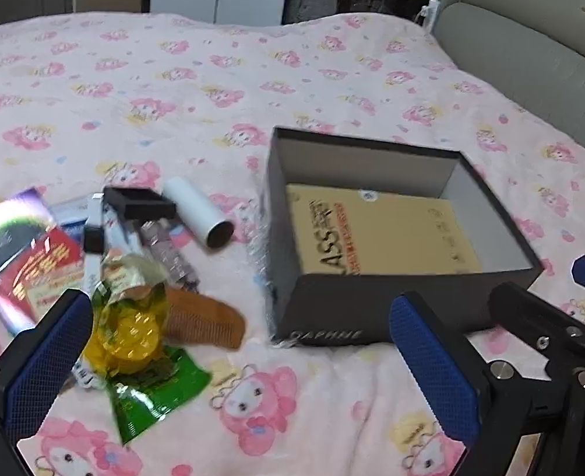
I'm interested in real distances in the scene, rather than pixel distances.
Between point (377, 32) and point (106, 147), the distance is 98.9 centimetres.
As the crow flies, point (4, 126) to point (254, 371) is 55.2 centimetres.
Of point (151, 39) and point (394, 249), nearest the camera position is point (394, 249).
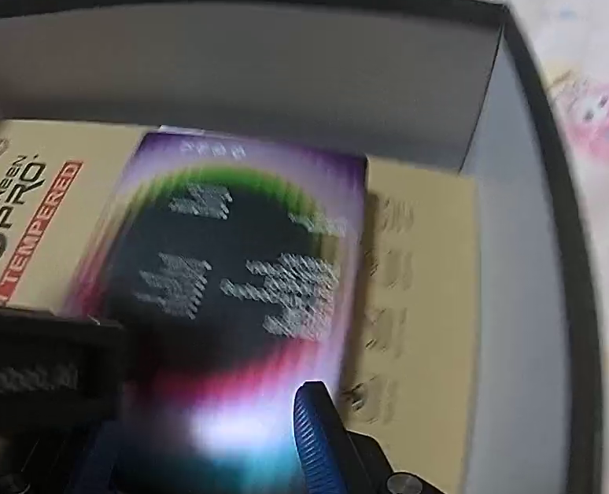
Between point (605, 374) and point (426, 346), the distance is 8.4 centimetres.
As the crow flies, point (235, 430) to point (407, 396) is 6.0 centimetres.
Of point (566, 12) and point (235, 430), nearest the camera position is point (235, 430).
